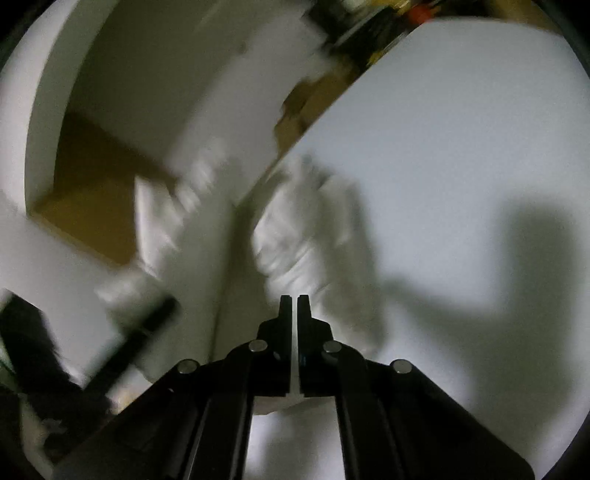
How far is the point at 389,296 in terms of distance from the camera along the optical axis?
117 millimetres

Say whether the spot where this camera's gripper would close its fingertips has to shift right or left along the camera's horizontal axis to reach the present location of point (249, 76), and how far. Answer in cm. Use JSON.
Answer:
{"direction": "left", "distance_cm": 33.0}

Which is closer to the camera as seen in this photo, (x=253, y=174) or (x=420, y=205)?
(x=420, y=205)

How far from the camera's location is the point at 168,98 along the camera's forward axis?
4.090 feet

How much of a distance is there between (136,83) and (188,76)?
17.86 inches

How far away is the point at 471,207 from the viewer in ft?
0.308

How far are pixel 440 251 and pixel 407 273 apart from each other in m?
0.023

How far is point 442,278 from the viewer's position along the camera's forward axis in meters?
0.095

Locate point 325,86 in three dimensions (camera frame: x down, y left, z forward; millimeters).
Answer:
(-923, -176, 1065)

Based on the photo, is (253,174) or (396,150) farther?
(253,174)

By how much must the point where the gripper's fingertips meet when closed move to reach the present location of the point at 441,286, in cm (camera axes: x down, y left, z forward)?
(-1.7, -7.1, -3.6)

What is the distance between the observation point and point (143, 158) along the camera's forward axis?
1473 millimetres

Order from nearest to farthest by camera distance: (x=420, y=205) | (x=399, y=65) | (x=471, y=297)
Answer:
(x=471, y=297) < (x=420, y=205) < (x=399, y=65)

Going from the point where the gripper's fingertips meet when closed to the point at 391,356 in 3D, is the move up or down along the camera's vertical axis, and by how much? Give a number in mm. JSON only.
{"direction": "down", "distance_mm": 21}

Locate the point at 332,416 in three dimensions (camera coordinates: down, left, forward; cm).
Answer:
(10.1, -2.2, 10.4)

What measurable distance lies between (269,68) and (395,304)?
5.694 feet

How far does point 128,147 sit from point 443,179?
217.6cm

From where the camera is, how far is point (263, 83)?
1.313 m

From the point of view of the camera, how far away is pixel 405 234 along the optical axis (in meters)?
0.127

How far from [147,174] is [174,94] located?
2.160 feet

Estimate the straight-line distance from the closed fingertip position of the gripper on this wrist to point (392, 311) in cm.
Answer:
5.5

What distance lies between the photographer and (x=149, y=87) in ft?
3.714

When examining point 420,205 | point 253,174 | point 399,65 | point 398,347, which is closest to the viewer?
point 398,347

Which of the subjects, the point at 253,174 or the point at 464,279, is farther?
the point at 253,174

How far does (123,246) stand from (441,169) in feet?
4.259

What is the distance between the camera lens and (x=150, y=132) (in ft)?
4.573

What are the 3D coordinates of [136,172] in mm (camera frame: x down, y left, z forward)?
(-558, 1200, 1330)
